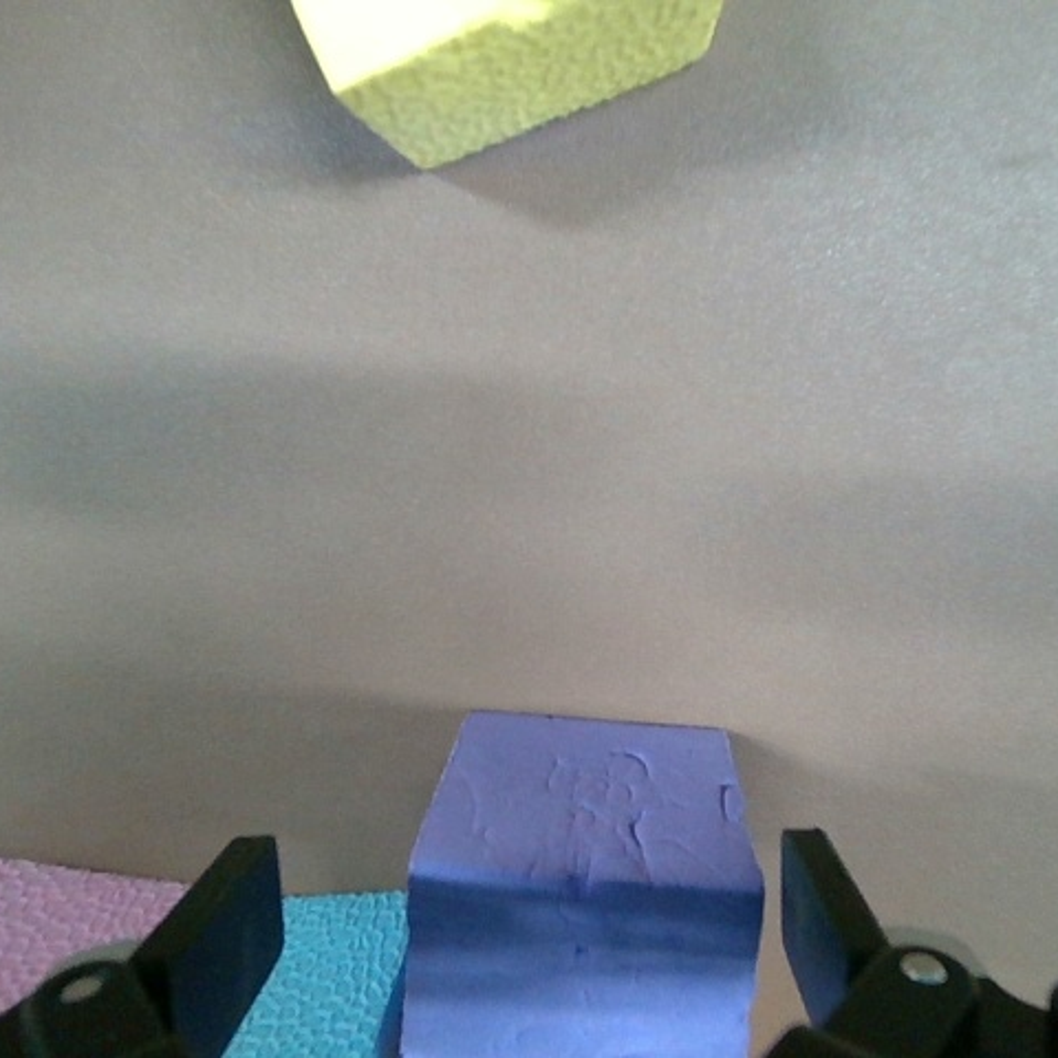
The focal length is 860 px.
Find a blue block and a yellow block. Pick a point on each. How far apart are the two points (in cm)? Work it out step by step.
Blue block: at (587, 887), depth ≈ 13.4 cm
Yellow block: at (448, 78), depth ≈ 12.3 cm
Gap in the image plane ≈ 12.3 cm
Depth gap = 13.4 − 12.3 = 1.1 cm
Straight-line distance = √(gap in the image plane² + depth gap²) = √(12.3² + 1.1²) = 12.3 cm
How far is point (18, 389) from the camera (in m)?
0.183
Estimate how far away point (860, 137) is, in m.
0.164
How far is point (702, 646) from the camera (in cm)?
18.7
